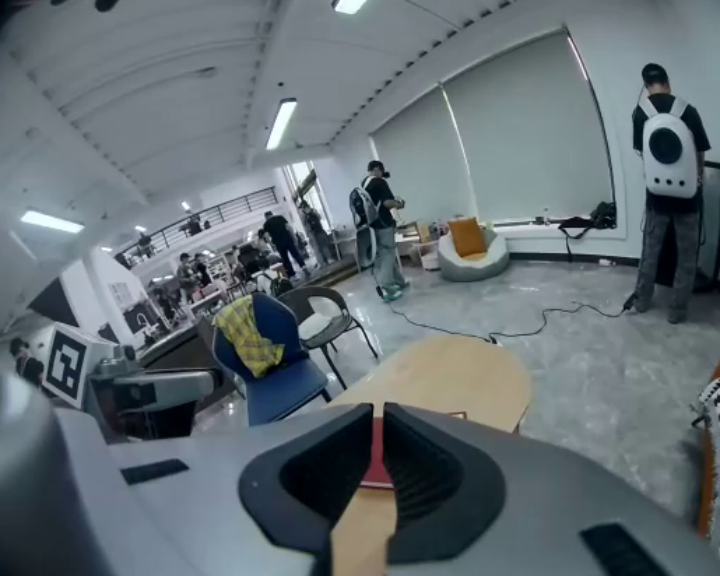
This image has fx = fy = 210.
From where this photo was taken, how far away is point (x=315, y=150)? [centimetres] 404.9 cm.
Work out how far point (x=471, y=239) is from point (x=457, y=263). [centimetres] 48.3 cm.
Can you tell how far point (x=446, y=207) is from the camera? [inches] 117.4 in.
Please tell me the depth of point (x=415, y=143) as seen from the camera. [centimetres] 288.2 cm.
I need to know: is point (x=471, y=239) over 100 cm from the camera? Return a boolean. True
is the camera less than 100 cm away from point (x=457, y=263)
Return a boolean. False
